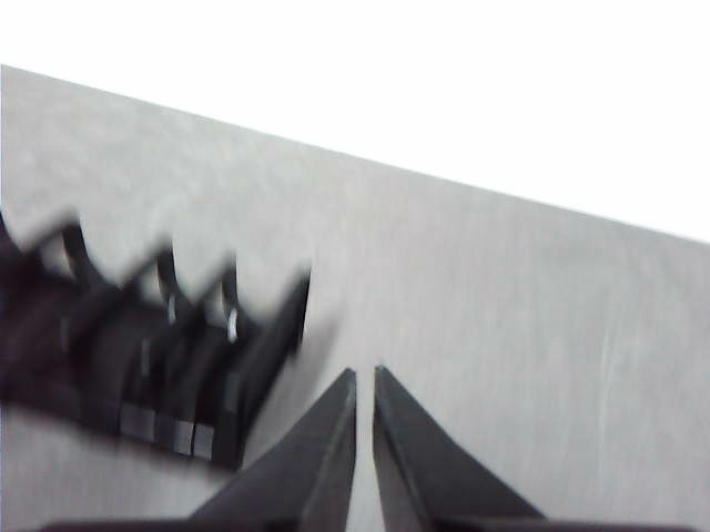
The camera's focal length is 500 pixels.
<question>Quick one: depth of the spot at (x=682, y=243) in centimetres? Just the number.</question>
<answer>63.2</answer>
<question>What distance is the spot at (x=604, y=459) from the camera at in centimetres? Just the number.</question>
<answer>33.1</answer>
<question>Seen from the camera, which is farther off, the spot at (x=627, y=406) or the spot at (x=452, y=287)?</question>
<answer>spot at (x=452, y=287)</answer>
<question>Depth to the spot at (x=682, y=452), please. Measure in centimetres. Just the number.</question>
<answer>34.7</answer>
